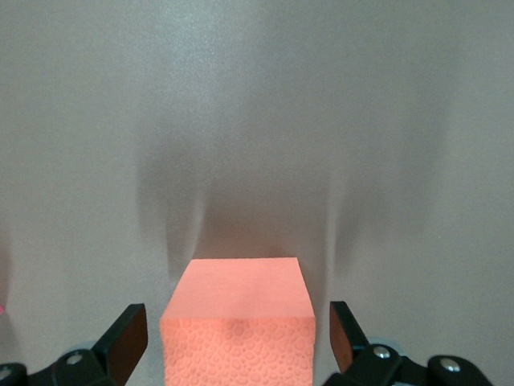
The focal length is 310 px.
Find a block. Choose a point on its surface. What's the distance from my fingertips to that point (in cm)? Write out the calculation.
Where the fingertips would meet: at (238, 307), depth ~ 16.4 cm
Block: at (238, 323), depth ~ 11.4 cm
Forward = object depth - fingertip depth = 11.4 - 16.4 = -5.0 cm
Right of the fingertips ~ 0.3 cm
Down from the fingertips ~ -1.2 cm
Total distance = sqrt(forward**2 + right**2 + down**2) = sqrt((-5.0)**2 + 0.3**2 + (-1.2)**2) = 5.2 cm
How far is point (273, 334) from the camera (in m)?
0.114
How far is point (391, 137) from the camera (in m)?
0.164
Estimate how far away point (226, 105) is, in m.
0.162
